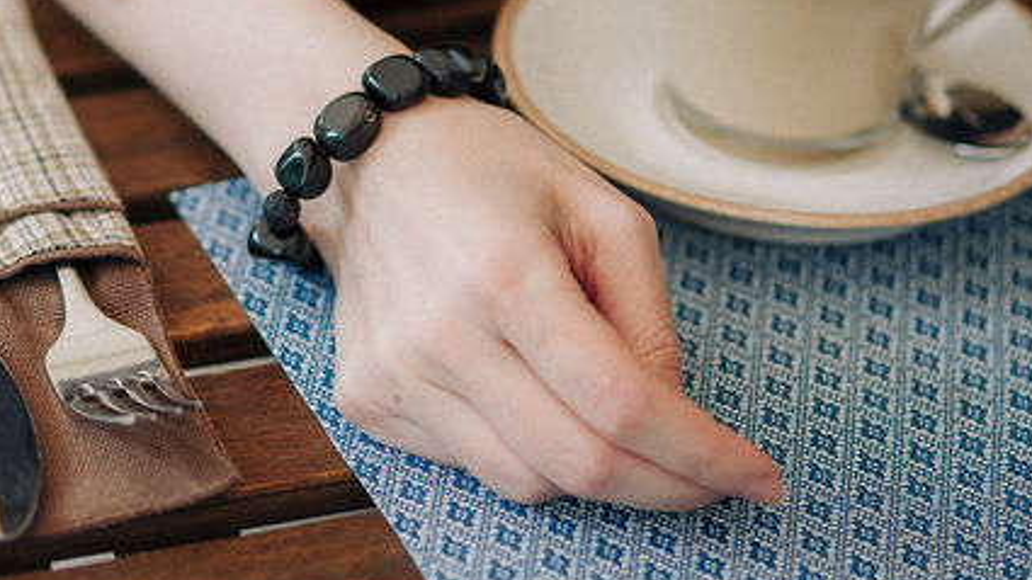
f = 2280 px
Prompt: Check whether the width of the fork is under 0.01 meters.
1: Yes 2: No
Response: 2

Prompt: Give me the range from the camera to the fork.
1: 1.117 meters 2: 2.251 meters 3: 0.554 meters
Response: 3

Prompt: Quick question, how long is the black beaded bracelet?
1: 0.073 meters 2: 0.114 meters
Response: 1

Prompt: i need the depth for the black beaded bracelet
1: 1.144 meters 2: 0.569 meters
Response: 2

